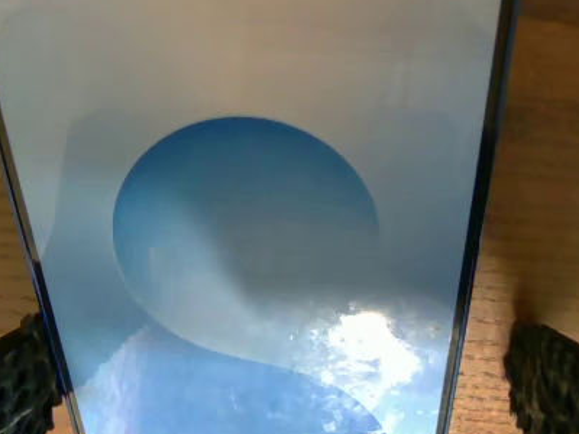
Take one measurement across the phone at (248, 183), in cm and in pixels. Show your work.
Actual span ≈ 7.6 cm
Endpoints: (7, 183), (488, 183)
Span in the image = 488 − 7 = 481 px
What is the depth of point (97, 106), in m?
0.069
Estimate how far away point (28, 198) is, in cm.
7.6
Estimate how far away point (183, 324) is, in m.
0.085
